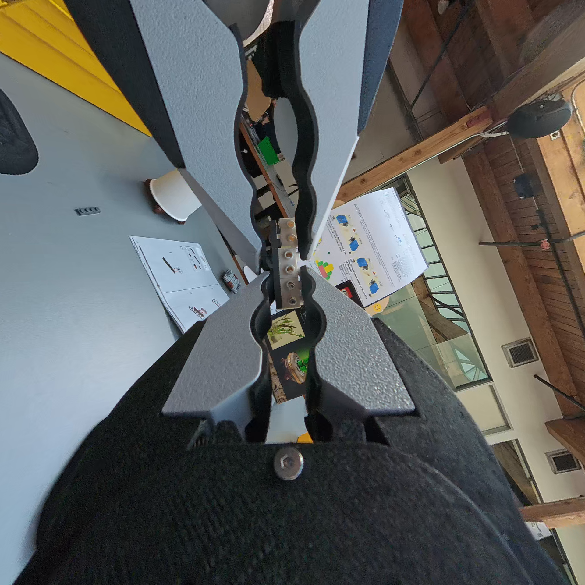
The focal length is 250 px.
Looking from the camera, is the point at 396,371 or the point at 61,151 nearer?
the point at 396,371

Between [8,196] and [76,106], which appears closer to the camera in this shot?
[8,196]

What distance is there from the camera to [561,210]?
8.228 ft

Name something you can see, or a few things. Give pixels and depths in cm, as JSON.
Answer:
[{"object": "assembly", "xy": [288, 272], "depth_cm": 12.8}, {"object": "yellow bin", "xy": [63, 69], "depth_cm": 35.2}, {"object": "small grey plate", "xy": [87, 210], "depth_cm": 32.1}, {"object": "white paper cup", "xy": [172, 196], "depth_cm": 44.2}, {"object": "open instruction booklet", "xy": [180, 272], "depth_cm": 44.3}]

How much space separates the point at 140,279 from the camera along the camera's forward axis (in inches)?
13.98

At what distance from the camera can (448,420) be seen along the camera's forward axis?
6.2 centimetres

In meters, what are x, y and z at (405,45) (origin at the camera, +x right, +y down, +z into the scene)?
(1.783, -3.875, 3.856)

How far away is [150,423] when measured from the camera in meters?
0.061

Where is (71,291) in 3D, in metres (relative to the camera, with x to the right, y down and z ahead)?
(-0.238, -0.001, 0.264)

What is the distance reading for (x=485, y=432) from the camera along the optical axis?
14.549 ft

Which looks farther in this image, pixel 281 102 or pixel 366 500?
pixel 281 102

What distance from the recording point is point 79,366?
241 millimetres

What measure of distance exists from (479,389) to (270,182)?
16.234ft

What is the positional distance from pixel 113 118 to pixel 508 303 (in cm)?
514.8

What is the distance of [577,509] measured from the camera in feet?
10.122

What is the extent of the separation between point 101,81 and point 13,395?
0.466 m

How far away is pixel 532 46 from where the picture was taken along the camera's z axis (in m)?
2.264

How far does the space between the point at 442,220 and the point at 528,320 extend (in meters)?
2.094
